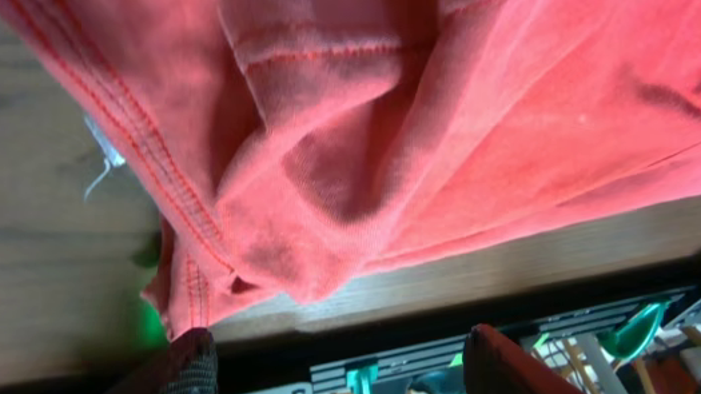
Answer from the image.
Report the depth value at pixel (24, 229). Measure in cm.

16.0 centimeters

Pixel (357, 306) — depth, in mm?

271 millimeters

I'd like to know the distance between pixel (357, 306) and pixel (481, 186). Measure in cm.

12.6 centimeters

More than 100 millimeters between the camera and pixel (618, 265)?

yes

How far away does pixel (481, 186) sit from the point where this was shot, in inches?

7.2 inches

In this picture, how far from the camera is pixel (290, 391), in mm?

269 millimeters

